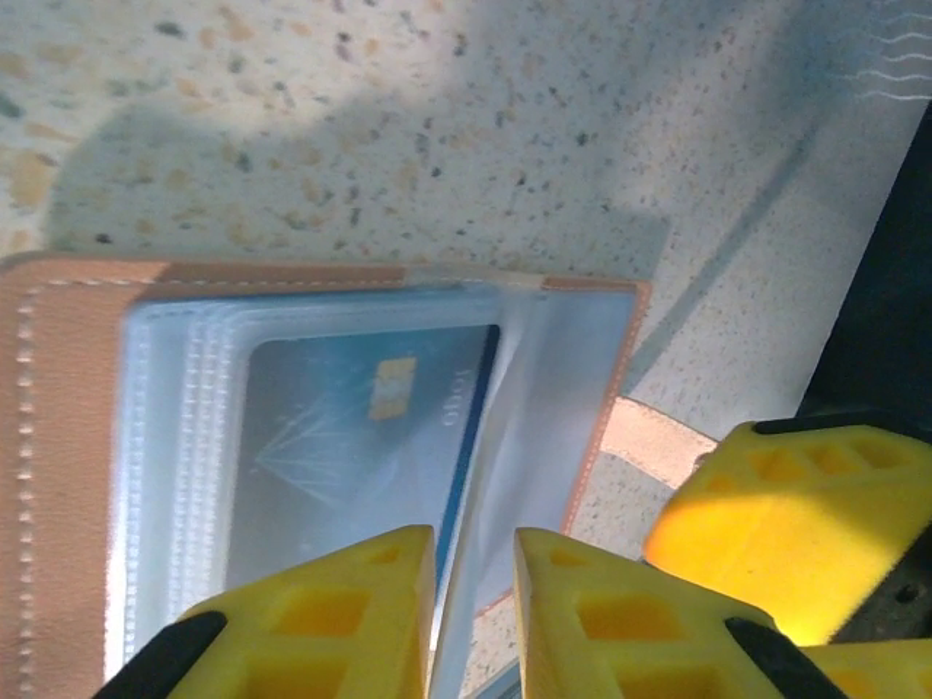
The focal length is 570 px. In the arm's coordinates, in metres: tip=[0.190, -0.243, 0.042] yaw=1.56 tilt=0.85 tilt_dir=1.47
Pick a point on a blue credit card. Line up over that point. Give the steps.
Blue credit card: pixel (364, 439)
Spot straight below the gripper: (382, 490)
Gap right in the picture ~ -0.002 m
Gap up in the picture ~ 0.014 m
Picture right, in the arm's axes = (cos(yaw), sin(yaw)) = (cos(1.56), sin(1.56)) = (0.011, 1.000)
Picture up, in the arm's axes = (-sin(yaw), cos(yaw)) = (-1.000, 0.011)
Move = gap right * picture right + gap up * picture up = -0.002 * (0.011, 1.000) + 0.014 * (-1.000, 0.011) = (-0.014, -0.002) m
Goal = tip + move = (0.190, -0.243) + (-0.014, -0.002) = (0.176, -0.245) m
Distance to move = sqrt((-0.014)**2 + (-0.002)**2) = 0.014 m
Lined up before the move (within 0.02 m)? 0.014 < 0.02, so yes
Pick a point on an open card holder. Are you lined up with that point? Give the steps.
Open card holder: pixel (57, 439)
Spot straight below the gripper: (382, 490)
Gap right in the picture ~ -0.040 m
Gap up in the picture ~ 0.031 m
Picture right, in the arm's axes = (cos(yaw), sin(yaw)) = (cos(1.56), sin(1.56)) = (0.011, 1.000)
Picture up, in the arm's axes = (-sin(yaw), cos(yaw)) = (-1.000, 0.011)
Move = gap right * picture right + gap up * picture up = -0.040 * (0.011, 1.000) + 0.031 * (-1.000, 0.011) = (-0.031, -0.040) m
Goal = tip + move = (0.190, -0.243) + (-0.031, -0.040) = (0.159, -0.283) m
Distance to move = sqrt((-0.031)**2 + (-0.040)**2) = 0.051 m
Lined up (within 0.02 m)? 0.051 >= 0.02, so no
